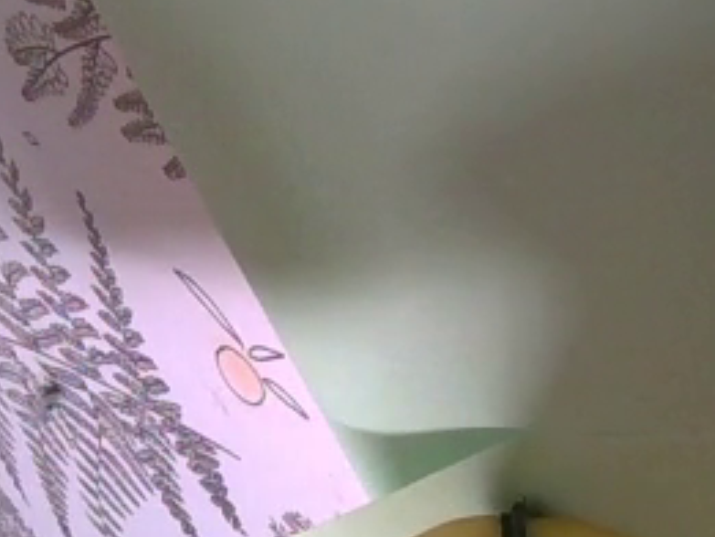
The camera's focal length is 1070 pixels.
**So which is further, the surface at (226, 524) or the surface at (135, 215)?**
The surface at (226, 524)

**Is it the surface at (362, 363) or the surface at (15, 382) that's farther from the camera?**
The surface at (15, 382)

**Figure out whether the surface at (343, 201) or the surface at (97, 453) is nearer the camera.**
The surface at (343, 201)

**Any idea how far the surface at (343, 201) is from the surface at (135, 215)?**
4.1 centimeters

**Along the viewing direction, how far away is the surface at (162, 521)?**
17.1 centimeters

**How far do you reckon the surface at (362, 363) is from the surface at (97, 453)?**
9.0 centimeters

